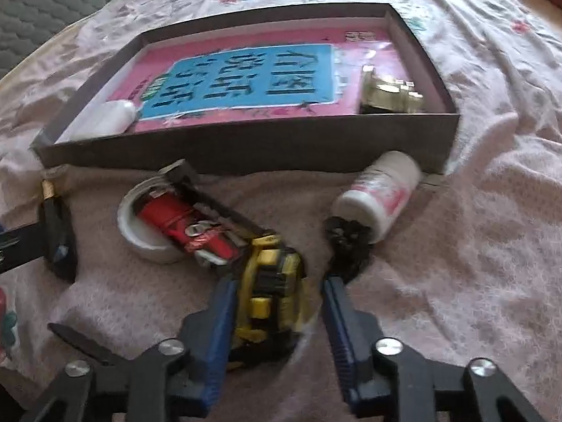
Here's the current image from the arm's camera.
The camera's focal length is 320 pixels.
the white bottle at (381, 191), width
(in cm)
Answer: I'd say 2.5 cm.
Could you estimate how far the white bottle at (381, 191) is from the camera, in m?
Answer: Estimated at 0.136 m.
